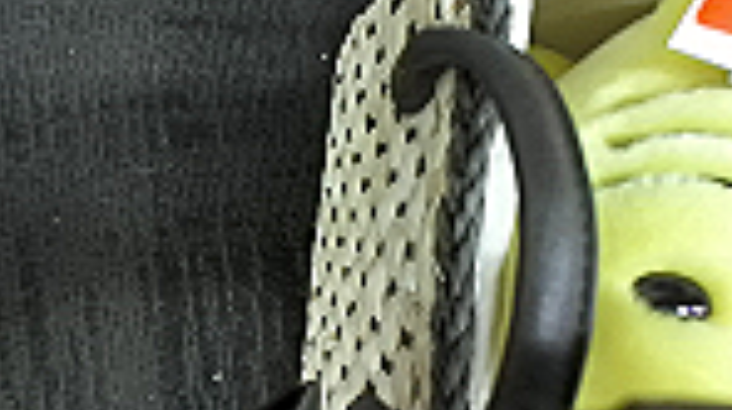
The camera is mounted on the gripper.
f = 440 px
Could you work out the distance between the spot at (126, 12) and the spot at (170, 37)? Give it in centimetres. Straight line: 2.5 cm.
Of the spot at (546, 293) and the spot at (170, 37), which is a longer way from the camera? The spot at (170, 37) is further.
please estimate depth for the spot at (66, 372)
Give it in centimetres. I'd say 23.2 cm.
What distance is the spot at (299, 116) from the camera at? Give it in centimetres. I'd say 28.0 cm.
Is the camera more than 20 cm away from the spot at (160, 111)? Yes.
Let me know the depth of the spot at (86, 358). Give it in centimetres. I'd estimate 23.5 cm.
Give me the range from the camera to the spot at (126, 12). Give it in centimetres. It's roughly 24.9 cm from the lens.
